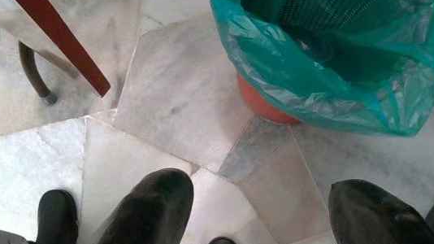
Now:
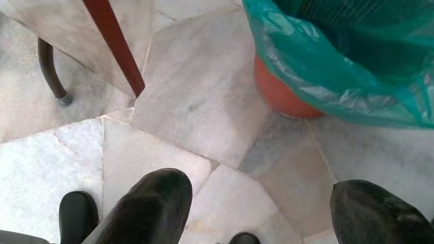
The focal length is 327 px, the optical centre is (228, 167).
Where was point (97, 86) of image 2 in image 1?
[81, 87]
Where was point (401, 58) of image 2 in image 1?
[375, 65]
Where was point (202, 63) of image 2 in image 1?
[187, 66]
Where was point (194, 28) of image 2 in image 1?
[180, 32]
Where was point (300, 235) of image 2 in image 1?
[279, 242]
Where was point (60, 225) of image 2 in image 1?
[38, 223]
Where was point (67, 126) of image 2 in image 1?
[50, 125]
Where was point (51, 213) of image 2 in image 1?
[30, 210]
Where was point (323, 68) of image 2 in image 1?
[290, 72]
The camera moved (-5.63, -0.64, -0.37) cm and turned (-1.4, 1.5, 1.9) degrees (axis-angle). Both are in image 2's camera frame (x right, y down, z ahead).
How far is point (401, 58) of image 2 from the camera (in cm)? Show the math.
Same point in image 1: (375, 65)
Lens distortion: small
With the camera's turn undone = (375, 65) rotated by (1.4, -1.5, -1.9) degrees = (362, 53)
Disparity in x = 362 - 401 = -39 px
Pixels from centre = 362 - 228 = 134 px
Depth = (focal length · move right - pixels from centre · move ahead) / disparity = (327 · (-5.63) - 134 · (-0.37)) / (-39) = (-1841.01 - (-49.58)) / (-39) = -1791.43 / (-39) = 45.9 cm
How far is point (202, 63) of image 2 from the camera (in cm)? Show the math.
Same point in image 1: (187, 66)
Lens distortion: small
With the camera's turn undone = (187, 66) rotated by (1.4, -1.5, -1.9) degrees = (174, 58)
Disparity in x = 174 - 202 = -28 px
Pixels from centre = 174 - 228 = -54 px
Depth = (focal length · move right - pixels from centre · move ahead) / disparity = (327 · (-5.63) - (-54) · (-0.37)) / (-28) = (-1841.01 - 19.98) / (-28) = -1860.99 / (-28) = 66.5 cm
